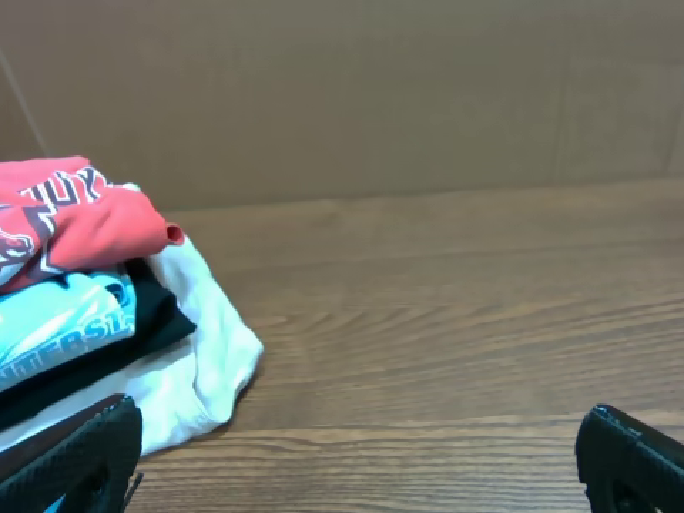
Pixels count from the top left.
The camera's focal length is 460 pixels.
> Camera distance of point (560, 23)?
About 505 mm
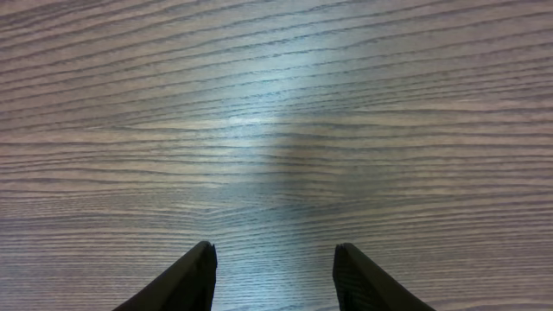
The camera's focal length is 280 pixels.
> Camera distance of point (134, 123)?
About 223 mm
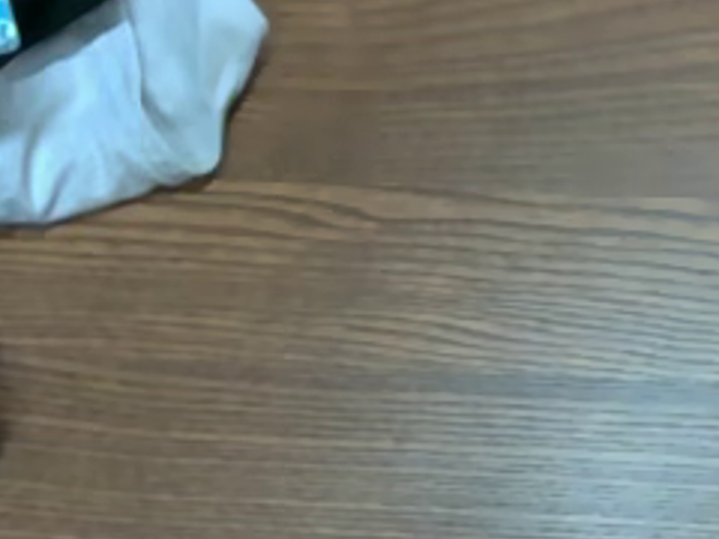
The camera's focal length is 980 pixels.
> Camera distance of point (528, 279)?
About 363 mm
